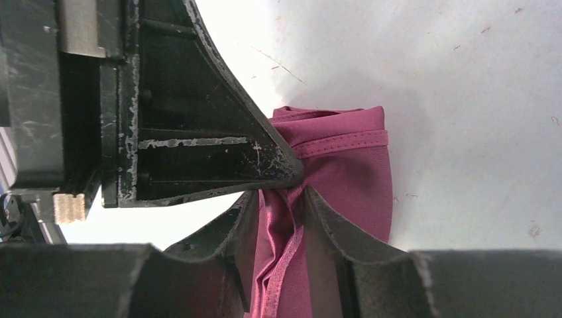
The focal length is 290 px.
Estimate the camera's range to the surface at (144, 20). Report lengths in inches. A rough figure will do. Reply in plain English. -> The z-distance from the camera to the surface at (144, 20) is 3 in.
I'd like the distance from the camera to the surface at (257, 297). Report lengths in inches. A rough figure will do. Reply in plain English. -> From the viewpoint of this photo, the surface at (257, 297) is 7 in away.
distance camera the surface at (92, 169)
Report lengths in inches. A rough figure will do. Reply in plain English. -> In this image, the depth of the surface at (92, 169) is roughly 4 in.
